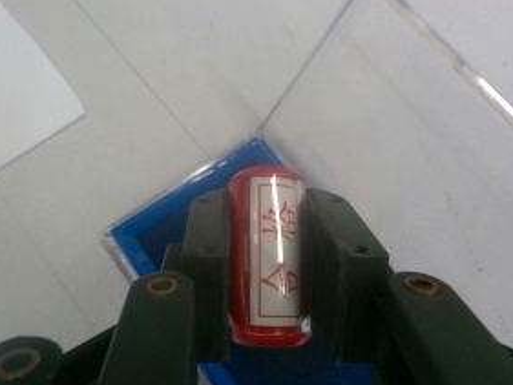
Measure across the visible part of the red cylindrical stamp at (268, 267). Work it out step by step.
Real size ≈ 4.0 cm
Opposite edges: (267, 166), (270, 345)
Size in the image = √((270 − 267)² + (345 − 166)²) = 179 px
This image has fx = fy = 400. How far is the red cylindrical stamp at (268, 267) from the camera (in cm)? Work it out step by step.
Depth = focal length × real size ÷ size in the image = 400 × 4.0 ÷ 179 = 8.9 cm
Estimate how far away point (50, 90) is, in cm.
20.8
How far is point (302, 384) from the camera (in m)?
0.160
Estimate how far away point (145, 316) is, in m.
0.062
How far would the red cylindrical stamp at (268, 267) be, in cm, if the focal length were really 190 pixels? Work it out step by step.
Depth = focal length × real size ÷ size in the image = 190 × 4.0 ÷ 179 = 4.2 cm
